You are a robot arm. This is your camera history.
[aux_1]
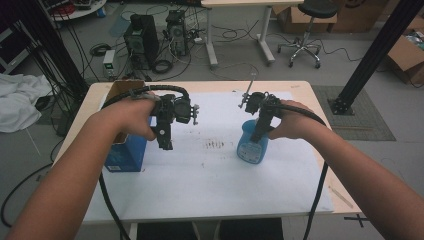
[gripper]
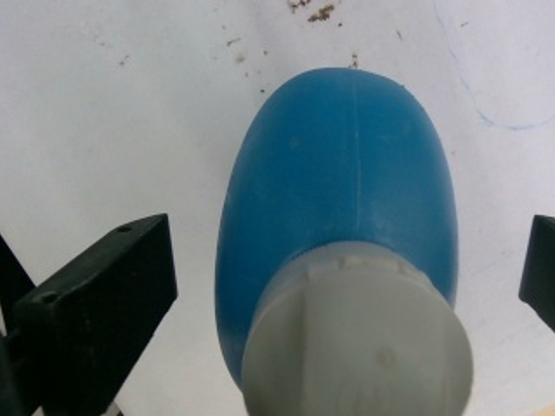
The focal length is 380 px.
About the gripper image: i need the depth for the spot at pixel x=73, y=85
It's 23.1 cm away.
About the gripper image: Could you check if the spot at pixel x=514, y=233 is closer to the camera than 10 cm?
no
